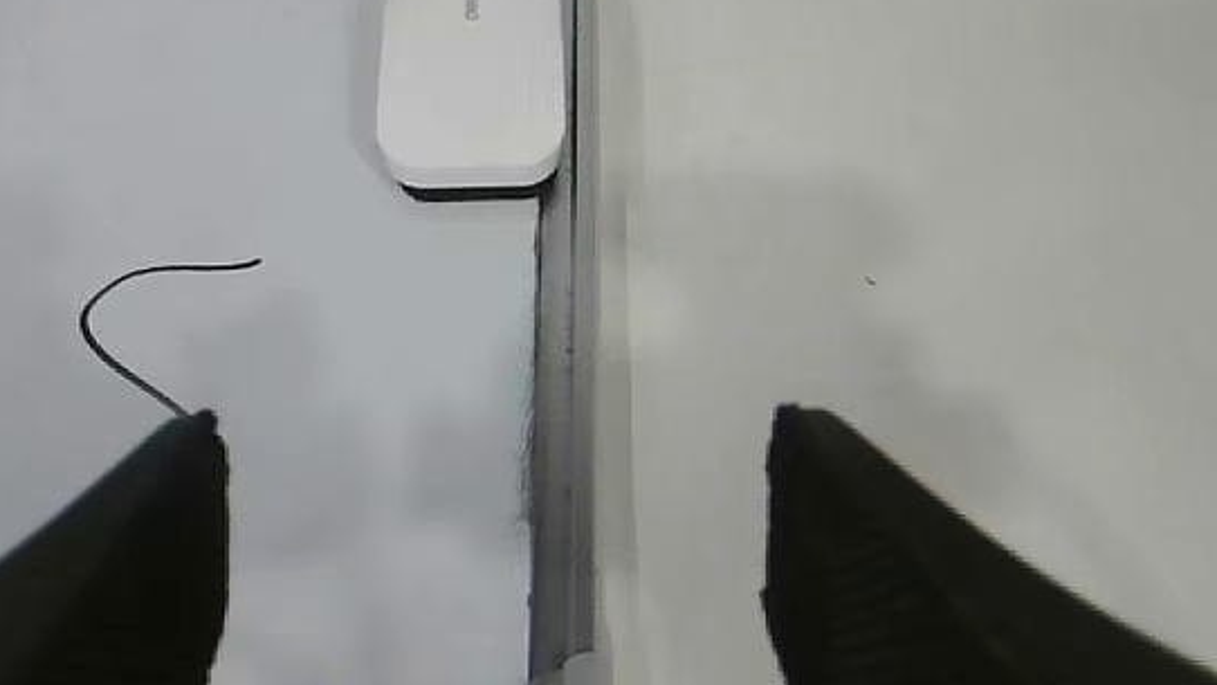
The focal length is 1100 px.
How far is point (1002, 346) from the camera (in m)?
0.339
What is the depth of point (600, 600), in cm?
29.3
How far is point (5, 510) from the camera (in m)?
0.305
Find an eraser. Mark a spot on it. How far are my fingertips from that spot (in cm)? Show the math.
Where the fingertips would meet: at (493, 482), depth: about 12.1 cm
Eraser: at (472, 48), depth: about 36.5 cm
Ahead = object depth - fingertip depth = 36.5 - 12.1 = 24.4 cm
Right of the fingertips: about -0.9 cm
Down from the fingertips: about -9.3 cm
Straight-line distance = sqrt(ahead^2 + right^2 + down^2) = sqrt(24.4^2 + (-0.9)^2 + (-9.3)^2) = 26.1 cm
